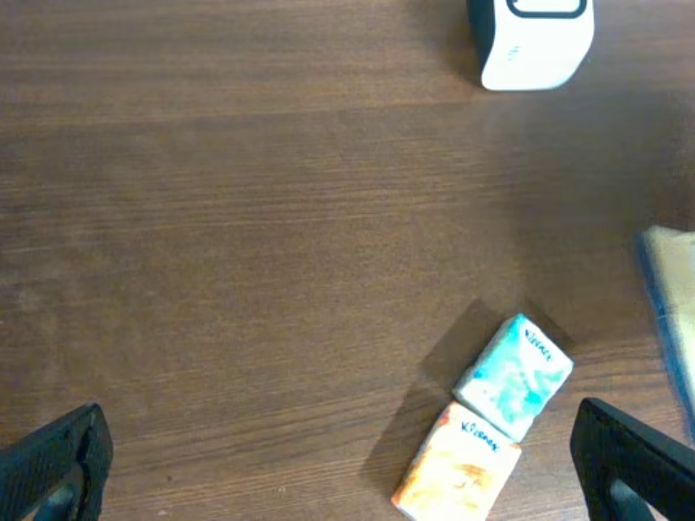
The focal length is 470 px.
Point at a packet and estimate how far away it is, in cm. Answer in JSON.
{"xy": [466, 458], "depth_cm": 30.4}
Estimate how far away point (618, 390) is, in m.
0.36
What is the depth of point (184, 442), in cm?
31.2
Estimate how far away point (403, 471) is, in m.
0.32
